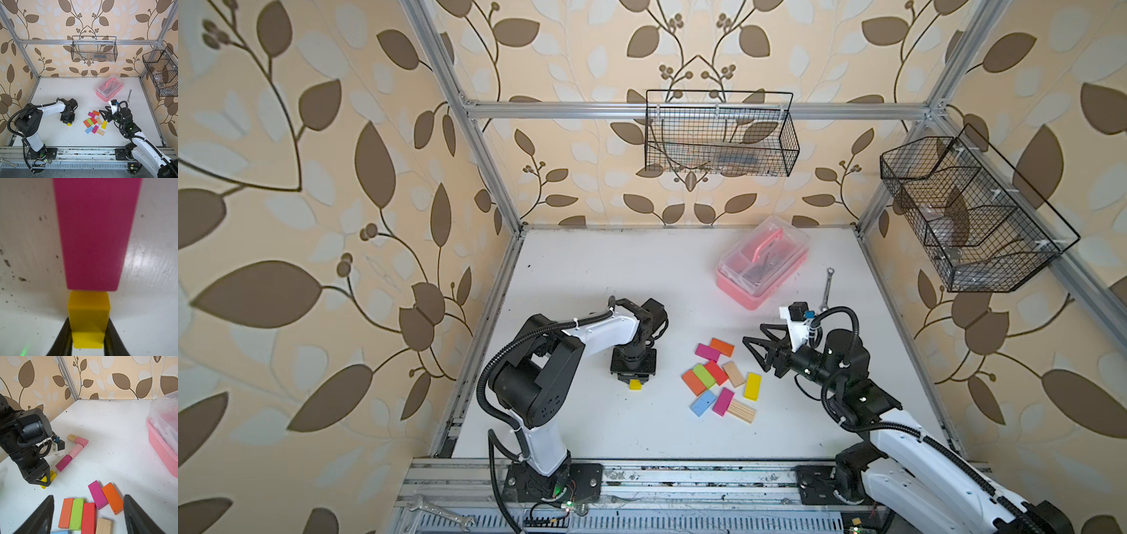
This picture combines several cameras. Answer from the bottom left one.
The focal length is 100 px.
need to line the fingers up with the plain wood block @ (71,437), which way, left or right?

Left.

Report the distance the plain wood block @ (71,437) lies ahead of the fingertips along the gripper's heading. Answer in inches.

14.8 inches.

